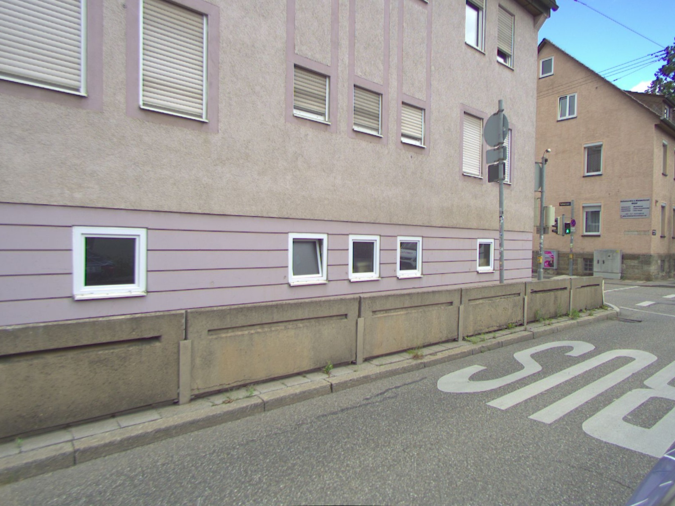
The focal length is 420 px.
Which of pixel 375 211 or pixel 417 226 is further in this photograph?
pixel 417 226

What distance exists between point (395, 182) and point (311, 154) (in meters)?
2.00

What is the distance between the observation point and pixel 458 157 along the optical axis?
9275 millimetres

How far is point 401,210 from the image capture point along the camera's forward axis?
8123 mm

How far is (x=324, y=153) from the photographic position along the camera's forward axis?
6.86m

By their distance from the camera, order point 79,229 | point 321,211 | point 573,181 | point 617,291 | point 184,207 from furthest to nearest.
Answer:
point 573,181 → point 617,291 → point 321,211 → point 184,207 → point 79,229

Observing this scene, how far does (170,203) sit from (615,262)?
21.5 meters

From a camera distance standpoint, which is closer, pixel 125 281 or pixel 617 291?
pixel 125 281

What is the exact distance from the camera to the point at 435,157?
8.73 metres

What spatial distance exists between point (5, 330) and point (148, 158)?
91.3 inches

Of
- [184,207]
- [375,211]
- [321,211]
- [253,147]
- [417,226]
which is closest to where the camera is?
[184,207]

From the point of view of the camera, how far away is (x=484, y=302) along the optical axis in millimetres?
6810

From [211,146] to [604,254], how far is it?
2110 centimetres

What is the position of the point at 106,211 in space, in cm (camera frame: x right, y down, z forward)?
(-268, -47, 489)

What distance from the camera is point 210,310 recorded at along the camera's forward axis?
5.68 metres

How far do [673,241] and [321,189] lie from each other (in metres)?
22.7

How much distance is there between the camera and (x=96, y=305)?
4.82 metres

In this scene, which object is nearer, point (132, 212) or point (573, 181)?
point (132, 212)

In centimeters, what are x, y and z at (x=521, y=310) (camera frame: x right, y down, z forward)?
(336, 101, 765)

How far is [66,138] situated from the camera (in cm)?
459

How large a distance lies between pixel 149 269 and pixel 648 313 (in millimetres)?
11309

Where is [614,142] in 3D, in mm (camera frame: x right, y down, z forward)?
(13684, -5245, 20541)

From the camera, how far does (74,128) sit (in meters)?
4.63
